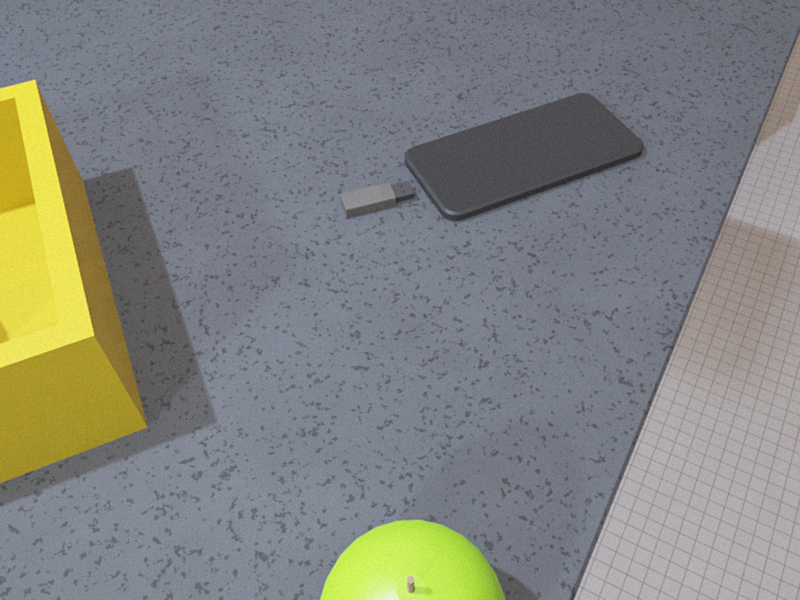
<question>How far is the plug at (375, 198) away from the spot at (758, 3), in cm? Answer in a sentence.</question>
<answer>Between the plug at (375, 198) and the spot at (758, 3), the distance is 37.8 cm.</answer>
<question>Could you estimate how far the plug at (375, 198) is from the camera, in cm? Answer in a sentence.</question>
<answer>The plug at (375, 198) appears at a camera distance of 44.5 cm.</answer>
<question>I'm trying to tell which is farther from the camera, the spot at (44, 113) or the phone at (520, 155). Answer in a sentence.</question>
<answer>Of the spot at (44, 113) and the phone at (520, 155), the one sitting further away is the phone at (520, 155).</answer>
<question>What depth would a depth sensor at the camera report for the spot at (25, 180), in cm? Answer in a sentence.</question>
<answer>Seen from the camera, the spot at (25, 180) lies at a depth of 44.6 cm.</answer>
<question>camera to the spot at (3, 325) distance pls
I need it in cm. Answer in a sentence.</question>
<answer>The estimated depth of the spot at (3, 325) from the camera is 39.8 cm.</answer>
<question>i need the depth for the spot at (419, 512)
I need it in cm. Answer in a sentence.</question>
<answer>The distance from the camera to the spot at (419, 512) is 32.7 cm.</answer>
